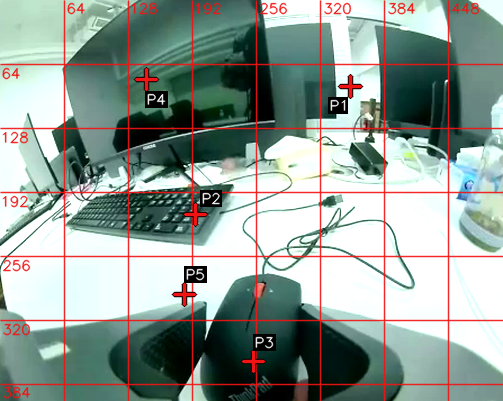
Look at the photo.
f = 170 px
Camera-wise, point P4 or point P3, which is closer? Point P3.
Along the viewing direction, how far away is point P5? 138mm.
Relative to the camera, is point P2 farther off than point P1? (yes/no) No.
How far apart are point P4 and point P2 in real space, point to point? 340mm.
